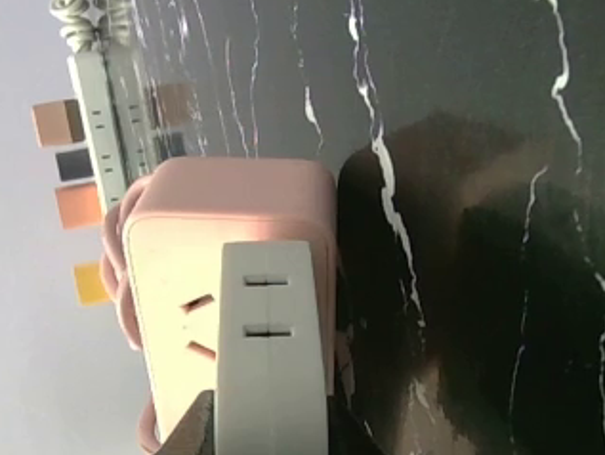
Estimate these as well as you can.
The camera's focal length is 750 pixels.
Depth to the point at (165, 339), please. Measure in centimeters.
16.4 centimeters

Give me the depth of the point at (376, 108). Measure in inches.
5.6 inches

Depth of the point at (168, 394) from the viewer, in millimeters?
173 millimeters

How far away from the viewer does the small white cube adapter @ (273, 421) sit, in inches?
4.3 inches

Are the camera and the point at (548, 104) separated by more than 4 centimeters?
yes

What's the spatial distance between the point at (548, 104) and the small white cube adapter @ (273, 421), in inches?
2.3 inches

